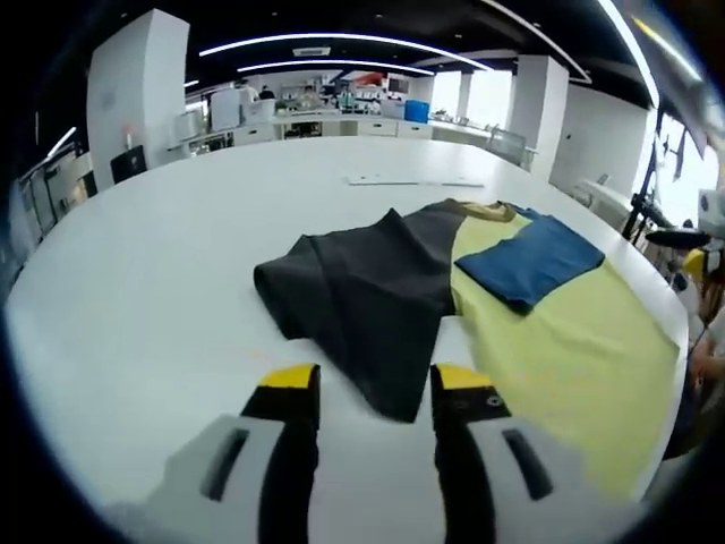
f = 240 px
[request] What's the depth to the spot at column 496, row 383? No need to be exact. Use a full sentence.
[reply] Seen from the camera, the spot at column 496, row 383 lies at a depth of 13 cm.
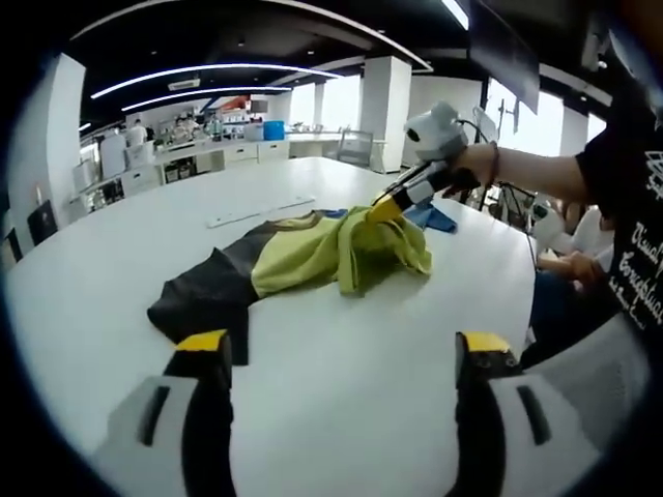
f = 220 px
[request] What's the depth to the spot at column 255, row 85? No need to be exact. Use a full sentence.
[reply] Seen from the camera, the spot at column 255, row 85 lies at a depth of 534 cm.
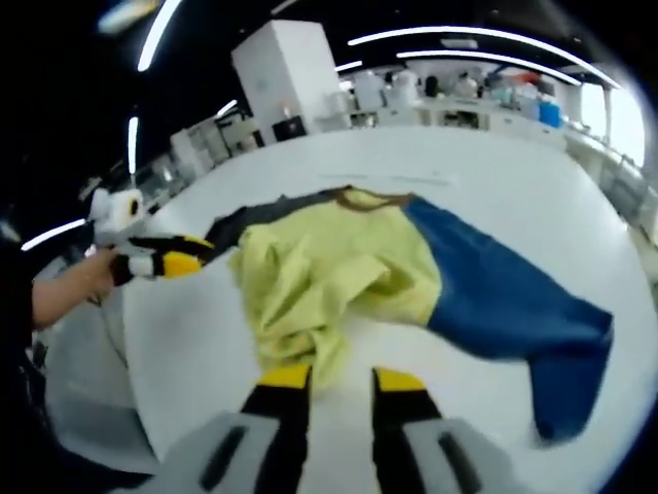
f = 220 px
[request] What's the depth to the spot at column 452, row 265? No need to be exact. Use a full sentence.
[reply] Seen from the camera, the spot at column 452, row 265 lies at a depth of 20 cm.
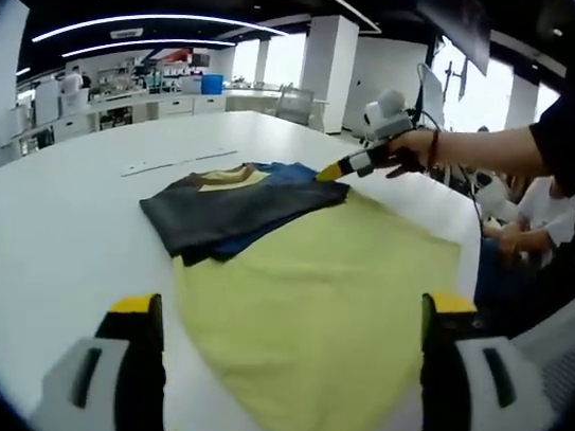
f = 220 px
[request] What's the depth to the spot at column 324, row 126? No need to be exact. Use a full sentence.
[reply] Seen from the camera, the spot at column 324, row 126 lies at a depth of 405 cm.
